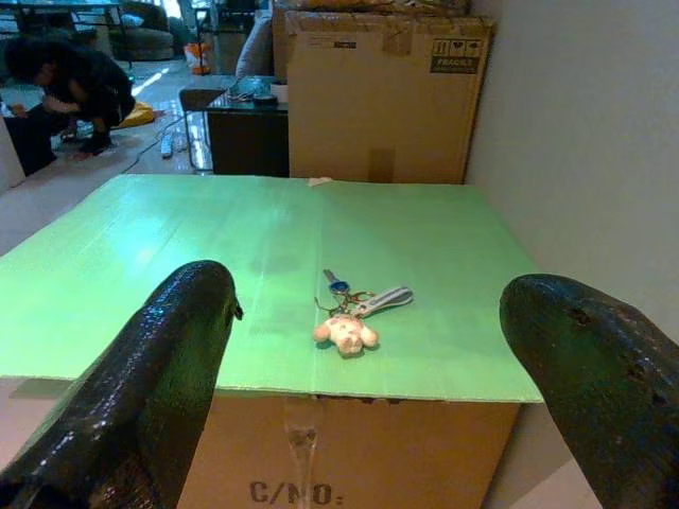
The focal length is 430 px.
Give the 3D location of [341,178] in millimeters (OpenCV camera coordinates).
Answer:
(1, -132, 787)

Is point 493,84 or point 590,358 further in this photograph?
point 493,84

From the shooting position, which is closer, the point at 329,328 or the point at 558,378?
the point at 558,378

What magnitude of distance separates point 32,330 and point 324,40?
1.808 feet

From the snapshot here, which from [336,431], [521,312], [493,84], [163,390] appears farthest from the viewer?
[493,84]

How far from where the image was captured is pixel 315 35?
0.662 metres

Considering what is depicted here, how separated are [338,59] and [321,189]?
20.7cm

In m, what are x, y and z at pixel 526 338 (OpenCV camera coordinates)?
(0.041, 0.019, 0.094)

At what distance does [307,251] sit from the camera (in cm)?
52.8

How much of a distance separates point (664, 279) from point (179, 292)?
37.2 cm

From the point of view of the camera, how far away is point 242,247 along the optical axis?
532mm

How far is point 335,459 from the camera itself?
521 mm

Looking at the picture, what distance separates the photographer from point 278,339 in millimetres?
389

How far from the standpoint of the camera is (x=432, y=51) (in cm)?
67.3

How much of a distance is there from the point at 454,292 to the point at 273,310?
0.194 meters

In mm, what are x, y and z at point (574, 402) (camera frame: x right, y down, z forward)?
(44, 28, 79)

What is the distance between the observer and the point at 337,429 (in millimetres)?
490

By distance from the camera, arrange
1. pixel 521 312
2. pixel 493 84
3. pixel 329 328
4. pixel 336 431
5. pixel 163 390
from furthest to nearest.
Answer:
pixel 493 84 > pixel 336 431 > pixel 329 328 > pixel 521 312 > pixel 163 390

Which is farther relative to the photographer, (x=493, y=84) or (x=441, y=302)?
(x=493, y=84)

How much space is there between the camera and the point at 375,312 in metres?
0.430

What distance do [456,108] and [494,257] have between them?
311 millimetres

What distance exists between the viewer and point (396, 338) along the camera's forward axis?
39.7 cm

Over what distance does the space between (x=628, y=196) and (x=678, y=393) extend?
0.379 meters
